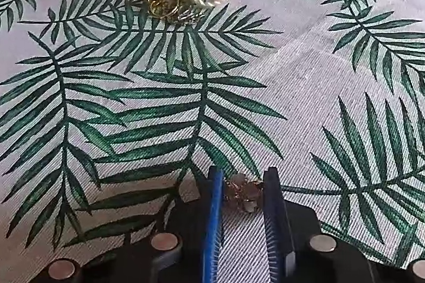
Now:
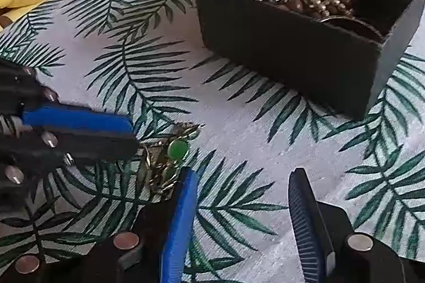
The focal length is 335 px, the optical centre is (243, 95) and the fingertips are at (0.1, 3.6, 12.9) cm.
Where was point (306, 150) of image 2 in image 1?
[294, 1]
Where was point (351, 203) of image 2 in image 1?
[332, 34]
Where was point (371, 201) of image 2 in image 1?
[349, 34]
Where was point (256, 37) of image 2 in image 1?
out of view
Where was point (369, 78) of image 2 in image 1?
out of view
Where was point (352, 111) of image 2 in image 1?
out of view
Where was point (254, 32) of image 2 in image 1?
out of view
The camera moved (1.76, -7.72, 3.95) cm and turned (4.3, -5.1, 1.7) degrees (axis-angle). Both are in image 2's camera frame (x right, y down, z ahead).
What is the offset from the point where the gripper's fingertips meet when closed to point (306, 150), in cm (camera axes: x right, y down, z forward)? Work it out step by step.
In image 1: (294, 1)
Lens distortion: small
Without the rotation = (294, 1) rotated by (-4.3, 5.1, -1.7) degrees = (321, 24)
Shift in y = 24 − 150 = -126 px
Pixels from centre = 24 − 95 = -71 px
Depth = (focal length × move down − pixels from centre × move ahead) / shift = (335 × (-7.72) − (-71) × 3.95) / (-126) = (-2586.2 − (-280.45)) / (-126) = -2305.75 / (-126) = 18.3 cm
Right of the camera = (x − centre x) × depth / focal length = (306 − 243) × 18.3 / 335 = 3.4 cm
Down from the camera = (y − centre y) × depth / focal length = (150 − 95) × 18.3 / 335 = 3.0 cm
Offset = (right, down, depth) − fingertips = (3.4, 3.0, 18.3) − (0.1, 3.6, 12.9) = (3.3, -0.6, 5.4) cm
Is that point where the fingertips would close? no
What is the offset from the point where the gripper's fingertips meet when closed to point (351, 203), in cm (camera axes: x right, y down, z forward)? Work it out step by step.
In image 1: (332, 34)
Lens distortion: too large to triangulate
Estimated depth ≈ 15.0 cm
Right of the camera ≈ 5.2 cm
Down from the camera ≈ 5.2 cm
Offset = (right, down, depth) − fingertips = (5.2, 5.2, 15.0) − (0.1, 3.6, 12.9) = (5.1, 1.6, 2.1) cm
Is that point where the fingertips would close? no
